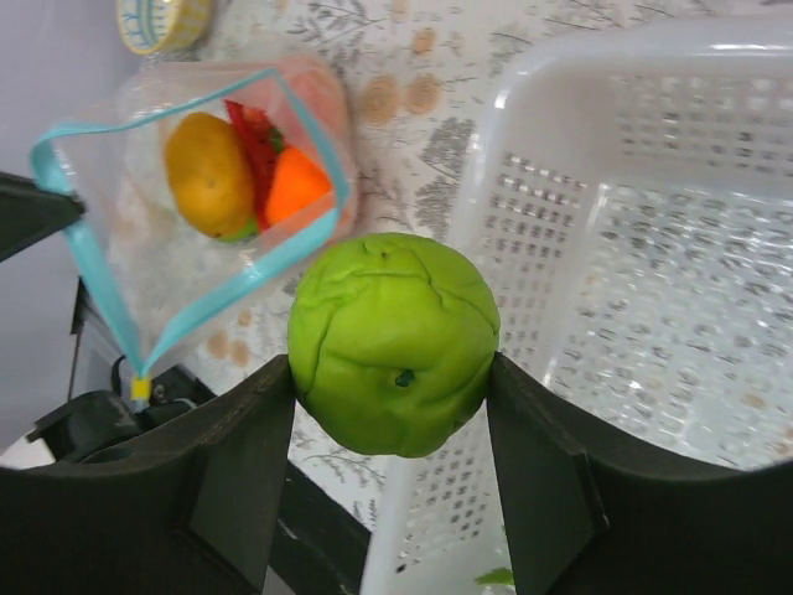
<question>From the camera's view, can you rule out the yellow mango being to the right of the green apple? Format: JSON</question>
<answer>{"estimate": "yes"}</answer>
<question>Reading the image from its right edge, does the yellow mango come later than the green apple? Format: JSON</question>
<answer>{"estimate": "yes"}</answer>
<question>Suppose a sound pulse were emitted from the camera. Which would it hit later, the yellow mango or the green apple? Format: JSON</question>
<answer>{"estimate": "the yellow mango"}</answer>
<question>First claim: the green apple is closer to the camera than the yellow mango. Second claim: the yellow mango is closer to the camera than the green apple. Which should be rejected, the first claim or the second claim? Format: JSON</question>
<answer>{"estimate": "the second claim"}</answer>
